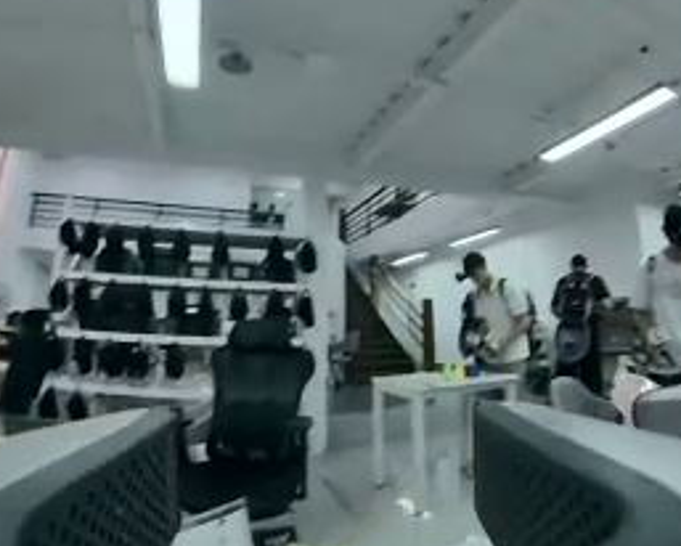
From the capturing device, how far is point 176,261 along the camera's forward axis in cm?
297.1

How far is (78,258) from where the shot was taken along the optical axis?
271.3cm

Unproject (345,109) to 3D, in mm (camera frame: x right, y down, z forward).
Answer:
(48, -1397, 3250)

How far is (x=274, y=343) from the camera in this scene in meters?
2.025

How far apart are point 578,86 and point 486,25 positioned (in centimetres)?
135.8

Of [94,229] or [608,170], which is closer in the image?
[94,229]

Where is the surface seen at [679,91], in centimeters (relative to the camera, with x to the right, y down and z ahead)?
(292.0, -145.1, 259.9)

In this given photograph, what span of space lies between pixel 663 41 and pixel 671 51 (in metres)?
0.179

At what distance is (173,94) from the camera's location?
2.903m

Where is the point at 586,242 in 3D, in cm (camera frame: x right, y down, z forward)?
(317.4, -32.4, 470.7)

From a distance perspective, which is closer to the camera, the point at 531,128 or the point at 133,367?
the point at 133,367

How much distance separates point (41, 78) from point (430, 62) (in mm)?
3045

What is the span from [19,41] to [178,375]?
267.7 cm

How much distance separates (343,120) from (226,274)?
67.35 inches

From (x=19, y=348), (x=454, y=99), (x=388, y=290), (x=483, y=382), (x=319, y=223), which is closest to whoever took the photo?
(x=19, y=348)

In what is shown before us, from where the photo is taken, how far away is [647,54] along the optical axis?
88.96 inches

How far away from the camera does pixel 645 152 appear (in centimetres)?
387.3

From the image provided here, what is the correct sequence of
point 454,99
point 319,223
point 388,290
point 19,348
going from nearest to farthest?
point 19,348 → point 454,99 → point 319,223 → point 388,290

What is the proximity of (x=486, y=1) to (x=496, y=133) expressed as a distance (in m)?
1.882

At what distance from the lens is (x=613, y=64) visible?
7.978ft

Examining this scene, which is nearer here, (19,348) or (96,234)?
(19,348)

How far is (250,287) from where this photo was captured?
10.050 feet

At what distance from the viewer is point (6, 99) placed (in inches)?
106.60
